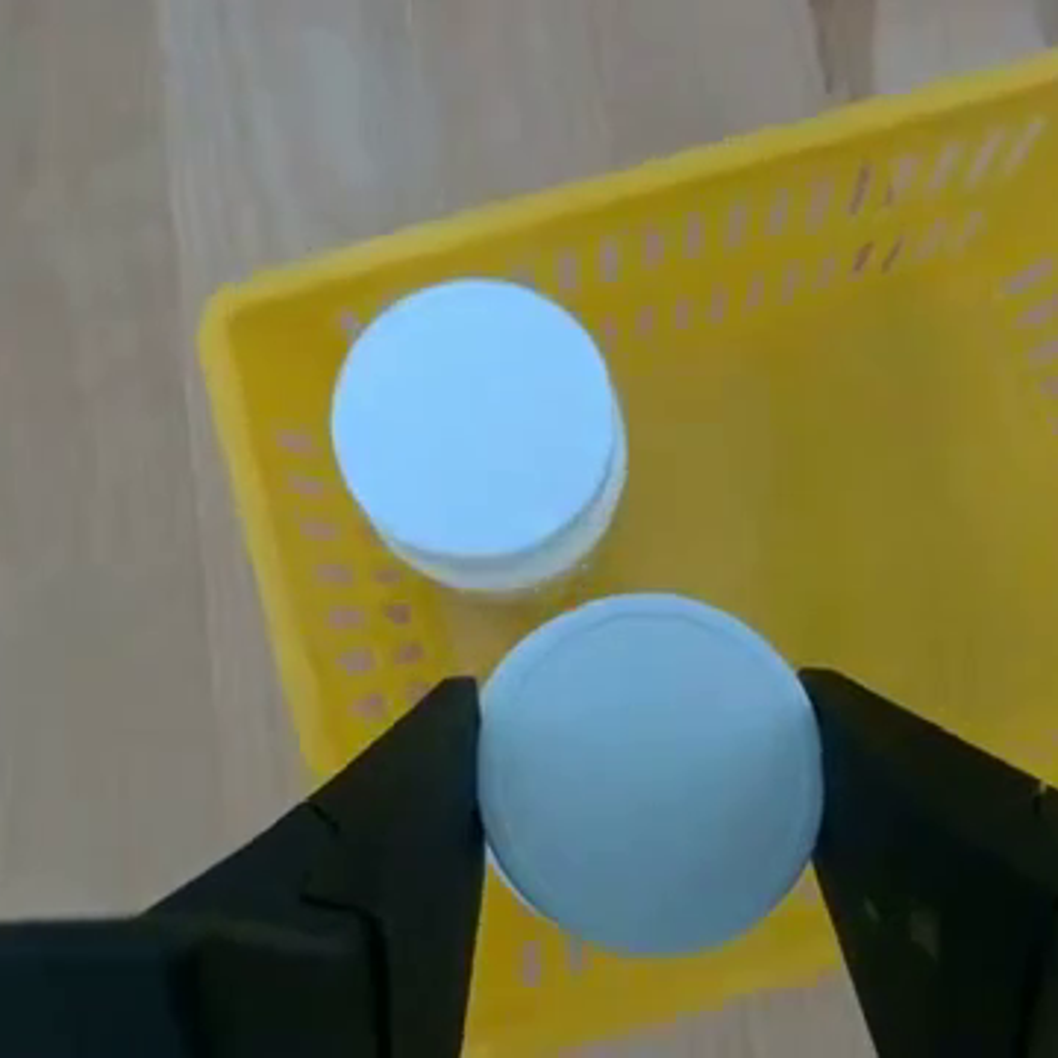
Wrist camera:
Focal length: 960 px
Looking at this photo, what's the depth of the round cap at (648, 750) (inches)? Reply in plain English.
The camera is separated from the round cap at (648, 750) by 3.6in.
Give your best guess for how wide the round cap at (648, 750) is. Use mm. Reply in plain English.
Side to side, the width of the round cap at (648, 750) is about 32mm.
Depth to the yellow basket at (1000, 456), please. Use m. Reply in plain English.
The yellow basket at (1000, 456) has a depth from the camera of 0.182m.
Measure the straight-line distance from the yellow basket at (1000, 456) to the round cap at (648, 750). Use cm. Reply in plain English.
A straight line from the yellow basket at (1000, 456) to the round cap at (648, 750) would be 12.6cm long.
